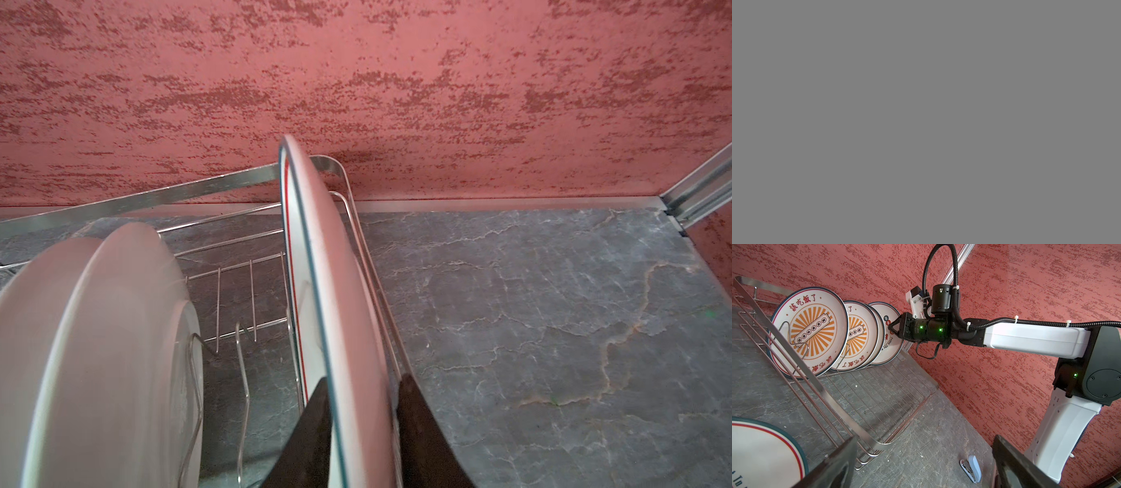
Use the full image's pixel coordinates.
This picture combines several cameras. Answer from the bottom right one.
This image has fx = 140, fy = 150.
1. Estimate how far the light blue stapler seen at (x=972, y=469) sits to the left or right of the gripper tips.
13.8 cm to the right
2. How much approach distance remains between the fingertips and the light blue stapler seen at (x=972, y=469)?
16.1 cm
